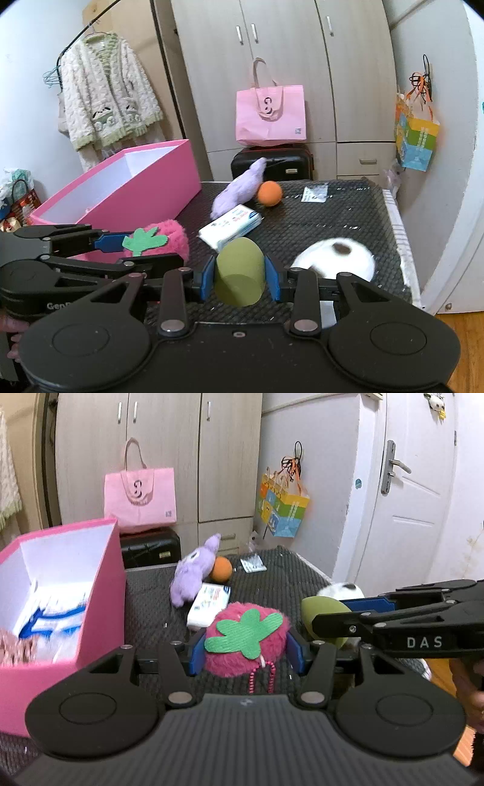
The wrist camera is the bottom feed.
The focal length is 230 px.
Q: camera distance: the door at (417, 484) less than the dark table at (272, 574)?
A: No.
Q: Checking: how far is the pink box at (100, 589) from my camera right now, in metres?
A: Approximately 0.165 m.
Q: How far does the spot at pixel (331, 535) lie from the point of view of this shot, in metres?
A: Approximately 0.796 m.
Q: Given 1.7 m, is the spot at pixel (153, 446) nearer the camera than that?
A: Yes.
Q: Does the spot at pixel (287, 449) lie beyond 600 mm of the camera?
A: Yes.
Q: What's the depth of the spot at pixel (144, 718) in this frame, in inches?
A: Approximately 1.8 in.
